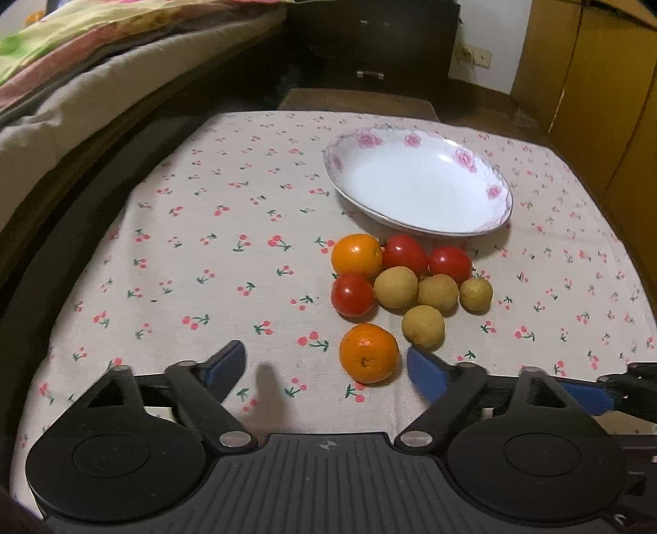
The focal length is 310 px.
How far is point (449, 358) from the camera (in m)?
0.187
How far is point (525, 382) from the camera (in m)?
0.078
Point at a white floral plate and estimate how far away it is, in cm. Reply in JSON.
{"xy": [416, 180], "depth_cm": 29.8}
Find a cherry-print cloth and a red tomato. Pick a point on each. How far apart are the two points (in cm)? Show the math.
Cherry-print cloth: at (215, 253), depth ≈ 23.3 cm
Red tomato: at (352, 293), depth ≈ 19.2 cm
Difference across the image ≈ 10.9 cm
Depth difference = 23.3 - 19.2 = 4.1 cm
Total distance = sqrt(difference across the image^2 + depth difference^2) = sqrt(10.9^2 + 4.1^2) = 11.6 cm
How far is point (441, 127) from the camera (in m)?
0.400
